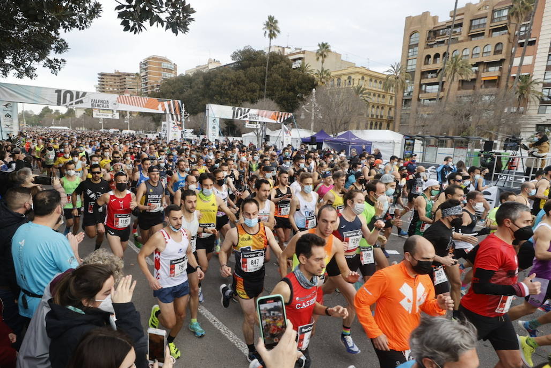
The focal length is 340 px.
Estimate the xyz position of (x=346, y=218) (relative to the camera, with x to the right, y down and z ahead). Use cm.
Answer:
(105, 52, 511)

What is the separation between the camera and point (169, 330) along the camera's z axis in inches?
154

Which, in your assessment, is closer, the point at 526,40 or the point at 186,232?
the point at 186,232

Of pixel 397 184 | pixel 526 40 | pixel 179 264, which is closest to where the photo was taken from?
pixel 179 264

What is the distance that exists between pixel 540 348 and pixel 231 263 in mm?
5207

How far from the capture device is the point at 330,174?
29.4ft

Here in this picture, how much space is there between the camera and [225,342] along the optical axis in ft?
14.2

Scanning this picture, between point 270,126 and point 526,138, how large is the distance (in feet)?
109

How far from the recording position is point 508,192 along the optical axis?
253 inches

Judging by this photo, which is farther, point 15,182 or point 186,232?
point 15,182

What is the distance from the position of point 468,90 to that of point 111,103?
51908 mm

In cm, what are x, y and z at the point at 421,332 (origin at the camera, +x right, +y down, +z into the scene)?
(86, 88, 203)

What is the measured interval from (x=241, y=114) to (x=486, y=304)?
74.2 ft

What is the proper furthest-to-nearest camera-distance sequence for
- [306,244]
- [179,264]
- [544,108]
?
1. [544,108]
2. [179,264]
3. [306,244]

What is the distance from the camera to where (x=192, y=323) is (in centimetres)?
446

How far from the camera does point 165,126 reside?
90.4 feet

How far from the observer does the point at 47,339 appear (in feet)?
7.64

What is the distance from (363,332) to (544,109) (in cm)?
5370

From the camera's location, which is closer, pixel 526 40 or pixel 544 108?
pixel 526 40

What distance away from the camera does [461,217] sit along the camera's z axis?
4788 millimetres

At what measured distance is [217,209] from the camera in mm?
6302

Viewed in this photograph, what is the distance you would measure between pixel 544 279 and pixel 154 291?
16.3 ft

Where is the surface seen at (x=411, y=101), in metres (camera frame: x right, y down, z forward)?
(23.59, -14.31, 60.84)
